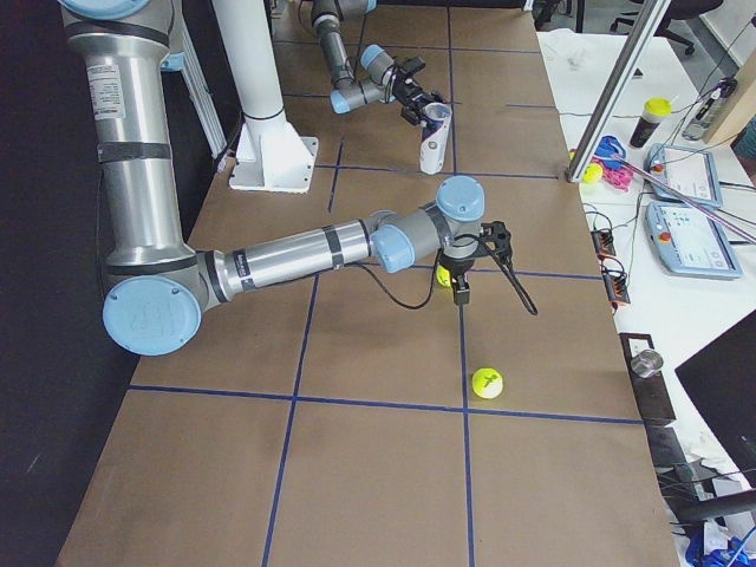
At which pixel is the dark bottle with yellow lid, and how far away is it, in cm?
(655, 109), 156.0 cm
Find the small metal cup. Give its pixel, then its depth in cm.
(645, 364), 107.4 cm
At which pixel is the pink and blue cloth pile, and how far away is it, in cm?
(611, 152), 164.9 cm
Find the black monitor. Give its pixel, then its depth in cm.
(722, 376), 87.8 cm
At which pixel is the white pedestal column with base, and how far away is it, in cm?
(271, 156), 137.2 cm
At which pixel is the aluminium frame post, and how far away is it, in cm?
(649, 19), 102.0 cm
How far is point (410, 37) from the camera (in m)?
1.977
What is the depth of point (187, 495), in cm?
90.7
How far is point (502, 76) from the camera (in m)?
1.802
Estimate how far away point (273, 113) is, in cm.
126.6
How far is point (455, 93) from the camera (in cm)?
172.6
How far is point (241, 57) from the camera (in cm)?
112.3
